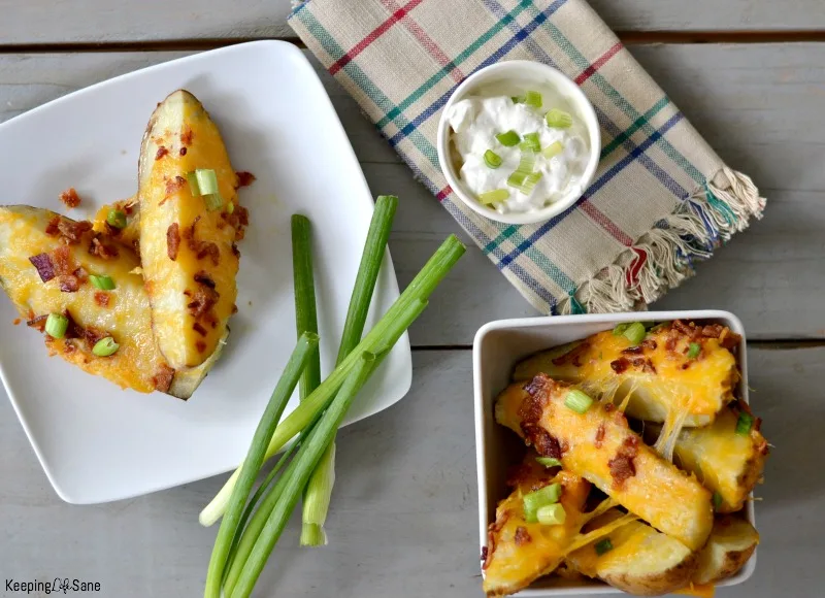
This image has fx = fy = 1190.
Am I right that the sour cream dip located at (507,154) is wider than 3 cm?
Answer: Yes.
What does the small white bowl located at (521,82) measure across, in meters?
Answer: I'd put it at 0.082 m.
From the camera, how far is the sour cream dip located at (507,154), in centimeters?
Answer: That's 59.3 cm.
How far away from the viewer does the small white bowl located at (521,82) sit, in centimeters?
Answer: Estimated at 61.3 cm.
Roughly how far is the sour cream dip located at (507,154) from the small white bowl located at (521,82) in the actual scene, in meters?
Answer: It comes to 0.045 m.
